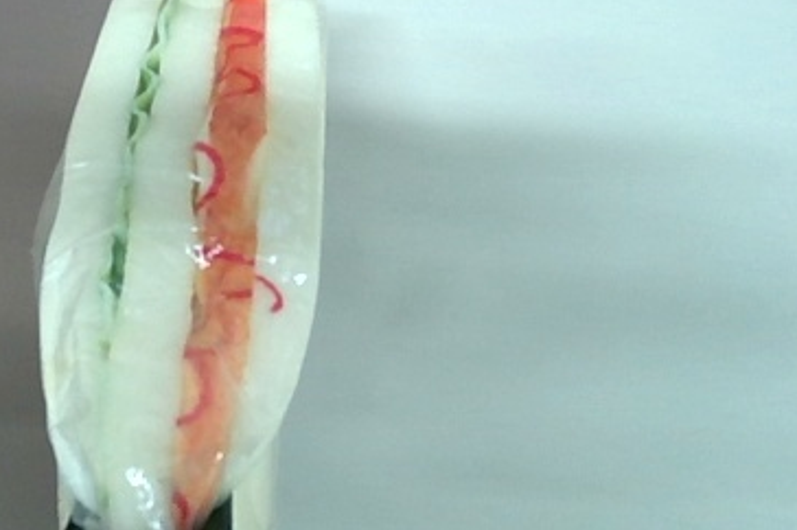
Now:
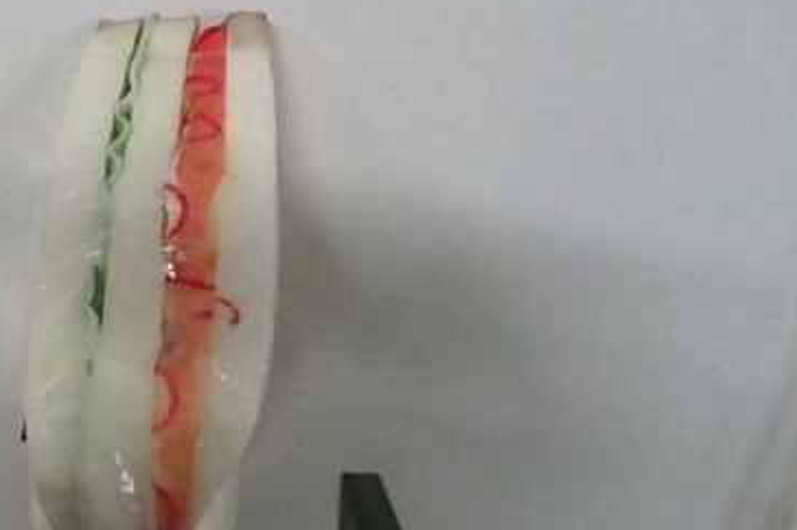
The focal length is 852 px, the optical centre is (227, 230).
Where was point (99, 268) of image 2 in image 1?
moved
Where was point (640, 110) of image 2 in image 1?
out of view
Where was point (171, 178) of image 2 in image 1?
moved
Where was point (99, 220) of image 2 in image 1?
moved
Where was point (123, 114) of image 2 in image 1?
moved
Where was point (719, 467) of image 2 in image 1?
out of view
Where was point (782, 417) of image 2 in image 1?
out of view
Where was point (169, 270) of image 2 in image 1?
moved
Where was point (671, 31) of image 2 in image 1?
out of view
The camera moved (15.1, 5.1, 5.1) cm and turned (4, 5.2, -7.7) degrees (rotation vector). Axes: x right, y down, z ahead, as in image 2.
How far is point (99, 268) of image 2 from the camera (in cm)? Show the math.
Match in image 1: it moved, so can't triangulate
Depth by eye ≈ 17.7 cm
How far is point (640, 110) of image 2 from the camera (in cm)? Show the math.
Match in image 1: out of view, so can't triangulate
Depth by eye ≈ 22.9 cm
